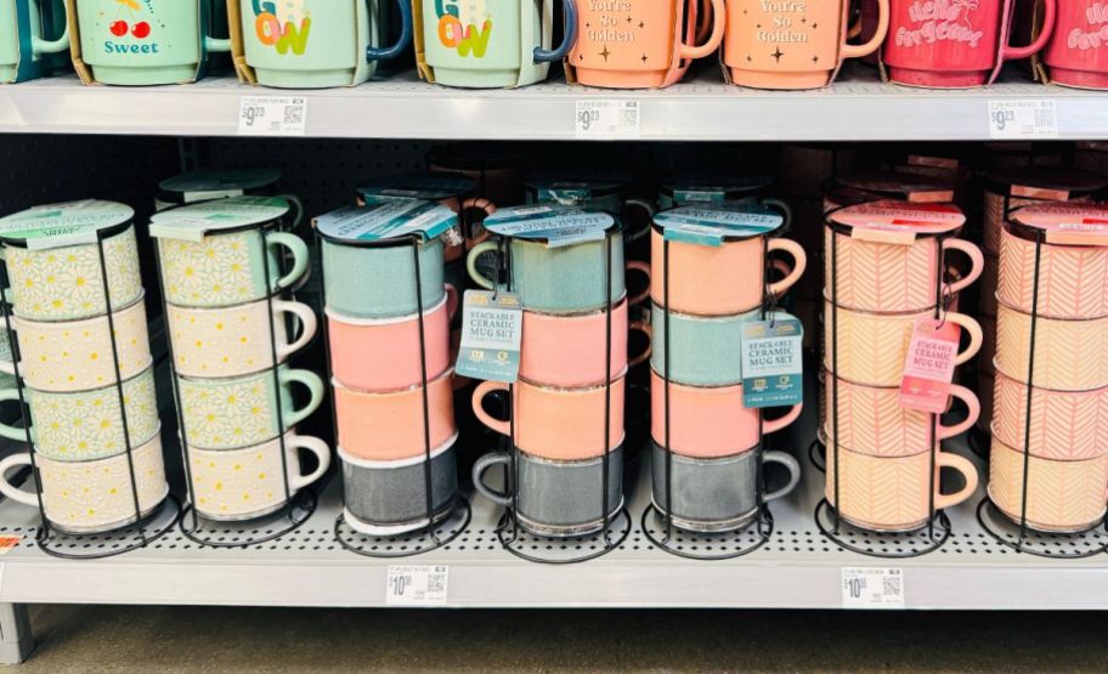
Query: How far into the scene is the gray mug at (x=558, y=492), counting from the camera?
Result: 1.366 metres
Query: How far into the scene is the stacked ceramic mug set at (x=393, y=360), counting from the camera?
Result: 1.340 metres
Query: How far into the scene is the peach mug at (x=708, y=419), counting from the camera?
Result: 1.346 metres
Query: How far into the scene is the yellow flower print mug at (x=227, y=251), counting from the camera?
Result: 1.333 metres
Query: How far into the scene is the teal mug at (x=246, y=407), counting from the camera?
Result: 1.381 metres
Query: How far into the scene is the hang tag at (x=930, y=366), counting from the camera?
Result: 1.309 metres
